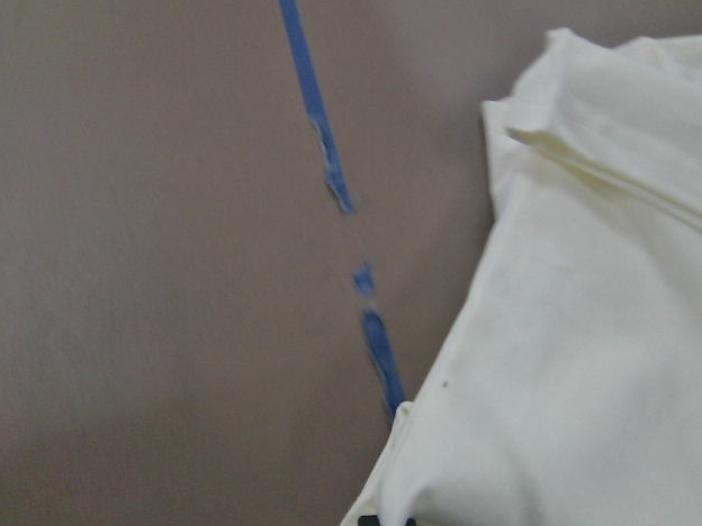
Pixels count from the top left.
[request] Please report the distance between the lens and the surface at (92, 357). No need to be exact.
[reply] 10 inches.
[request] Find the difference in distance from the camera, the surface at (45, 102) versus the surface at (669, 114). No need to be exact.
[reply] 4 inches.
[request] how far is the surface at (669, 114) from the surface at (92, 357) in real life
No need to be exact.
[reply] 11 inches.
[request] The surface at (297, 250): less than 21 inches from camera? (Y/N)
[reply] Y.
[request] What is the distance between the camera and the surface at (198, 334)? No need to be exact.
[reply] 10 inches.
[request] depth of the surface at (502, 195)
No need to be exact.
[reply] 9 inches.
[request] how far is the surface at (502, 195) from the surface at (45, 102) in real life
No need to be exact.
[reply] 12 inches.
[request] Range to the surface at (294, 341)? No need to be exact.
[reply] 9 inches.
